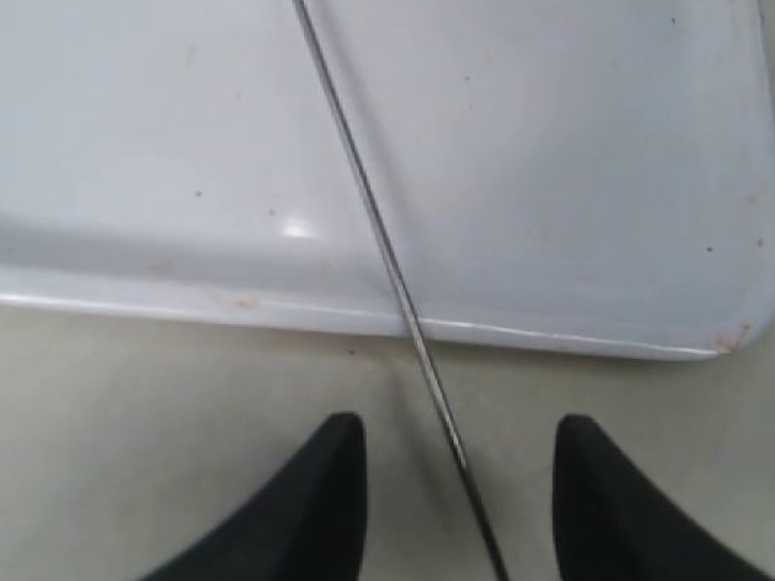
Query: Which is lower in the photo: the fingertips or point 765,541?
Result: point 765,541
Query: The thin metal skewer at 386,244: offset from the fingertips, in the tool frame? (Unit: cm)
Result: left 1.6 centimetres, up 2.5 centimetres, forward 4.2 centimetres
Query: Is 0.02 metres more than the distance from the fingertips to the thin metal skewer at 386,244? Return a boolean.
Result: false
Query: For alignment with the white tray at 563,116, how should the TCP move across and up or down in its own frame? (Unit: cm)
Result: right 2.4 centimetres, up 4.7 centimetres
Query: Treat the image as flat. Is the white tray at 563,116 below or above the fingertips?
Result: above
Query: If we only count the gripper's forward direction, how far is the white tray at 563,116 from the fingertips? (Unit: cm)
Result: 7.4 centimetres
